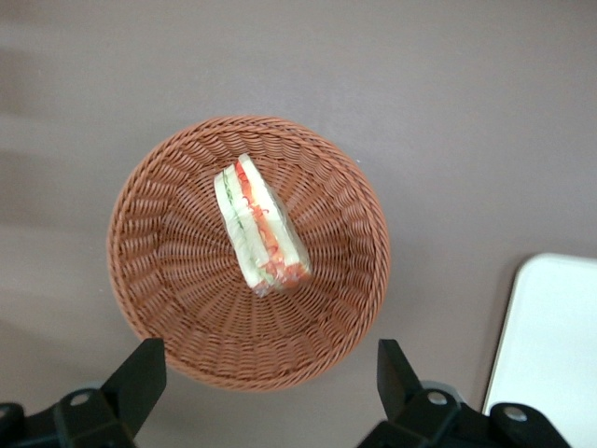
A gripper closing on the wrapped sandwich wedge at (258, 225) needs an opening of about 5.5 cm.
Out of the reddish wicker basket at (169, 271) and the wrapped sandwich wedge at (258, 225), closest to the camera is the wrapped sandwich wedge.
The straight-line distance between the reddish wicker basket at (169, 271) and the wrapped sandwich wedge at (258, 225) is 16.1 cm.
